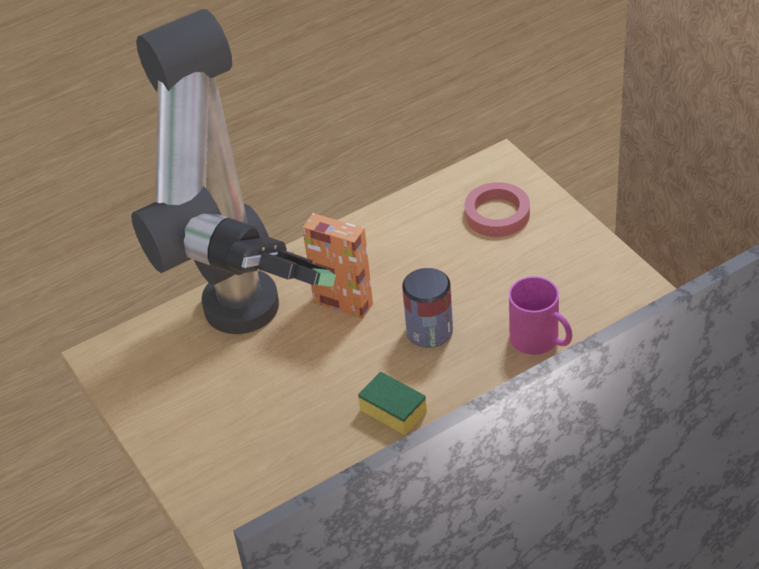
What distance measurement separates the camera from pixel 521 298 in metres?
2.340

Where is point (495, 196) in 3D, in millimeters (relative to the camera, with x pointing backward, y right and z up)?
(-2579, 198, 150)

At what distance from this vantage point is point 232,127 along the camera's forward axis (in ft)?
13.953

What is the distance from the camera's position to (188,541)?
6.996 ft

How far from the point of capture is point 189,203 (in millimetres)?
2071

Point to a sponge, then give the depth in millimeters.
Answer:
(392, 403), 2233 millimeters

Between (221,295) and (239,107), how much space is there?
2003 mm

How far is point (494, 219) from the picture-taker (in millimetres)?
2514

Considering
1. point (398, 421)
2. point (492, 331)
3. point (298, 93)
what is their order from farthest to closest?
point (298, 93) > point (492, 331) > point (398, 421)

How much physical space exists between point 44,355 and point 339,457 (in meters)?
1.659

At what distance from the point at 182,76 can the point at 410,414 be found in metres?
0.591

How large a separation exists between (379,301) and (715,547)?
66.6 cm

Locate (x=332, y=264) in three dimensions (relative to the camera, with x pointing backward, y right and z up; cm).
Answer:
(-235.1, -7.3, 3.1)

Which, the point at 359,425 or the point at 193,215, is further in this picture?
the point at 359,425

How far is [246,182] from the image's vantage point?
4082mm

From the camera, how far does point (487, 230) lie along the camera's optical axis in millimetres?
2513

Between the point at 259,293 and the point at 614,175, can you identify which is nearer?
the point at 259,293

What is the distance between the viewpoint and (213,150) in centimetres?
218.3
